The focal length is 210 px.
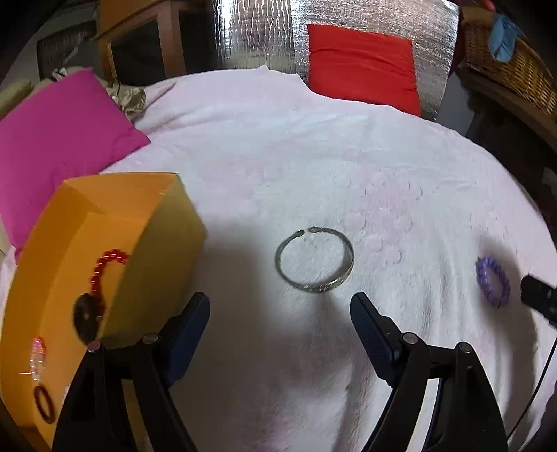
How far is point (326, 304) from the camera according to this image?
0.14 meters

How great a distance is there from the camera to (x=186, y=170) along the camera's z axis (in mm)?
246

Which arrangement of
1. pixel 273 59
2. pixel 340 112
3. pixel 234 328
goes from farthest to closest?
pixel 273 59
pixel 340 112
pixel 234 328

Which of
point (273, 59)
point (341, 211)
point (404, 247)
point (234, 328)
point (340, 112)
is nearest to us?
point (234, 328)

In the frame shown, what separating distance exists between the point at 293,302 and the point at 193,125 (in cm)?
41.0

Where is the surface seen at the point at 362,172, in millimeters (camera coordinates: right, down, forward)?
(98, -77, 227)

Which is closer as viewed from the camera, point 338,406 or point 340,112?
point 338,406

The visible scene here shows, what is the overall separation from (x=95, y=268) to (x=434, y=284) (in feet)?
0.97

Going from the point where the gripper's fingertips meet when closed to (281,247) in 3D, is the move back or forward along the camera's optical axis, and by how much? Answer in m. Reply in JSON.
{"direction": "forward", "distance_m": 0.041}

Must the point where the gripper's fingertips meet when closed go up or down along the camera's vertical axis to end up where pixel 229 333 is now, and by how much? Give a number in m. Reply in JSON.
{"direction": "down", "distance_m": 0.028}

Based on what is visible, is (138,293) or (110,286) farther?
(110,286)

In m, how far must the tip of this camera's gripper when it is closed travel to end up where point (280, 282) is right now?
0.02

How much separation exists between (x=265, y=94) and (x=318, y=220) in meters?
0.38

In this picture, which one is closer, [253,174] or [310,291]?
[310,291]

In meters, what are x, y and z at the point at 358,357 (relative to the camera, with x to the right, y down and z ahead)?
(0.051, 0.076, 0.115)

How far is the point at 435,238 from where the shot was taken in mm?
166

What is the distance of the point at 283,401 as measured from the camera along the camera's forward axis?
0.10 meters

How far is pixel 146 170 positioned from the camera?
25.7cm

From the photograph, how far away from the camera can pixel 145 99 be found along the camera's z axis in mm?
361

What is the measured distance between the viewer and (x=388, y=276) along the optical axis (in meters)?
0.15

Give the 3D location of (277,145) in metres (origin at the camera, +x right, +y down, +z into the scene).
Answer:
(0.000, -0.129, 0.274)

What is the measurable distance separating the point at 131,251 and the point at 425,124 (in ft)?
2.05

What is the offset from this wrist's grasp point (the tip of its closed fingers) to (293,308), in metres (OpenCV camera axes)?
(0.011, 0.013, 0.010)

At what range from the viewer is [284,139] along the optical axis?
0.933 ft

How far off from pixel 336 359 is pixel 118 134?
1.594 feet

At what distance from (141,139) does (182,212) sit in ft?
1.17

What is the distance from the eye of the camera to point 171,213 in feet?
0.38
